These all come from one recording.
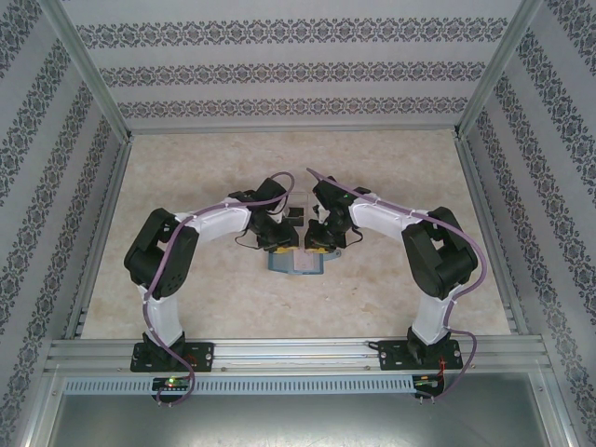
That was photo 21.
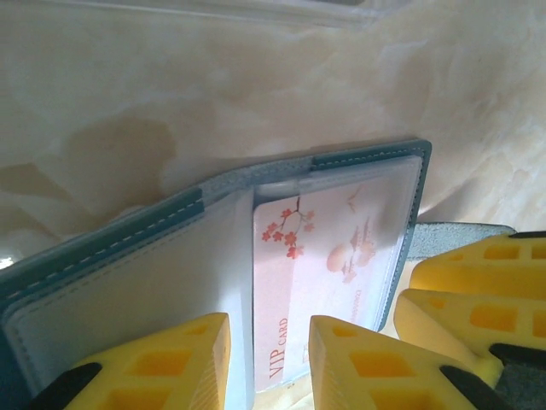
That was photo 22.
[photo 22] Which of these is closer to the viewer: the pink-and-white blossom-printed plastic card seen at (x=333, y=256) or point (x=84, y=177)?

Point (x=84, y=177)

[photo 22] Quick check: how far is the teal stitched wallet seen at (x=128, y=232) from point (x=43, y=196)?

Around 2.2 cm

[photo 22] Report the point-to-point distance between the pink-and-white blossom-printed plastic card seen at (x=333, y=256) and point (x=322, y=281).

Around 1.1 cm

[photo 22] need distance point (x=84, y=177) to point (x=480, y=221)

Around 20.4 cm

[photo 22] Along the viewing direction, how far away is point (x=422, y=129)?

Around 13.3 cm

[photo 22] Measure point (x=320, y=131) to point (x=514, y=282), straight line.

Around 7.7 cm

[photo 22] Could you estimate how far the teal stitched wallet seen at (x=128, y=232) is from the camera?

Around 7.6 cm

